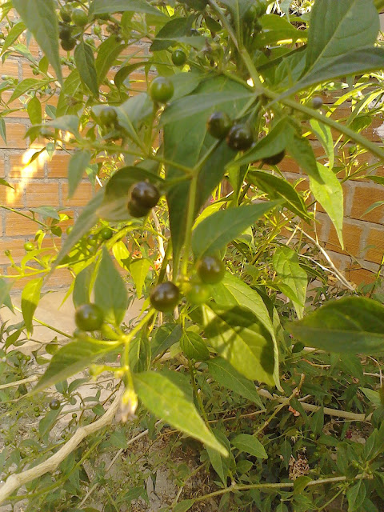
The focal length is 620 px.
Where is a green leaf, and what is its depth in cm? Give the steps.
Pixel: (194, 153)
Edges: (174, 260), (220, 76)
Size in the image = √((220 - 174)² + (260 - 76)²) = 190 px
Actual size ≈ 6.4 cm
Depth = focal length · actual size / size in the image = 620 · 6.4 / 190 = 20.9 cm
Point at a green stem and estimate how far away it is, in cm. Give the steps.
Pixel: (276, 486)
Edges: (194, 500), (367, 476)
Size in the image = √((367 - 194)² + (500 - 476)²) = 175 px
Actual size ≈ 11.0 cm
Depth = focal length · actual size / size in the image = 620 · 11.0 / 175 = 39.0 cm
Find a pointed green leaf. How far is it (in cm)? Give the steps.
Pixel: (249, 302)
Edges: (225, 275), (279, 388)
Size in the image = √((279 - 225)² + (388 - 275)²) = 125 px
Actual size ≈ 5.4 cm
Depth = focal length · actual size / size in the image = 620 · 5.4 / 125 = 26.8 cm
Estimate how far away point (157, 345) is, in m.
0.32
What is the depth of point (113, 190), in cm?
20.2
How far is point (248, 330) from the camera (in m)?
0.23
